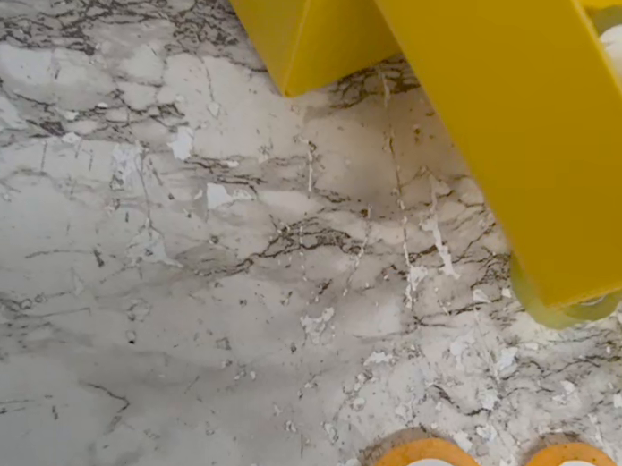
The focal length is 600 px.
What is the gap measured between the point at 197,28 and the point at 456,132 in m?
0.135

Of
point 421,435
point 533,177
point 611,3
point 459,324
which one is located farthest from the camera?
point 459,324

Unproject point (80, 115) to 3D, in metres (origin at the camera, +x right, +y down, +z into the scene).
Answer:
(-0.085, -0.039, 0.243)

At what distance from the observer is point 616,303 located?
25.3 cm

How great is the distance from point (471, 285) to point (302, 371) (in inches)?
3.31

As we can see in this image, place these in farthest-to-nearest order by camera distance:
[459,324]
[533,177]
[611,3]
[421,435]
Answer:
[459,324], [421,435], [611,3], [533,177]

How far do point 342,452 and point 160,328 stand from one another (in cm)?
8.0

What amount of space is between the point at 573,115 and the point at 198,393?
0.151 metres

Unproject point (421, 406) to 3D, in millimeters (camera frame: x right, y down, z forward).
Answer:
(46, 67, 234)

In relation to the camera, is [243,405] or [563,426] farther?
[563,426]

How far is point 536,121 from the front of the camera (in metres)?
0.149

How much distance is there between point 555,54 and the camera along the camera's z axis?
0.138 metres

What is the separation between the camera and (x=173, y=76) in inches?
10.13

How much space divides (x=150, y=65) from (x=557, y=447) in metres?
0.220

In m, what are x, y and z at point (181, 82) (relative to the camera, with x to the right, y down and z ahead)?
(-0.050, -0.053, 0.257)

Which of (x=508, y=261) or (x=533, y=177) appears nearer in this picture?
(x=533, y=177)

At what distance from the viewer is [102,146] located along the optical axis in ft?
0.791

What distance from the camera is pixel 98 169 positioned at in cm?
23.8

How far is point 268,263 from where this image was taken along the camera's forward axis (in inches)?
9.48

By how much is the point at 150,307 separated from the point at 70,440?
51 mm

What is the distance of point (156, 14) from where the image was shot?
0.264 m

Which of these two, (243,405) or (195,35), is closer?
(243,405)

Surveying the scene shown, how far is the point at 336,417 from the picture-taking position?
0.741 ft
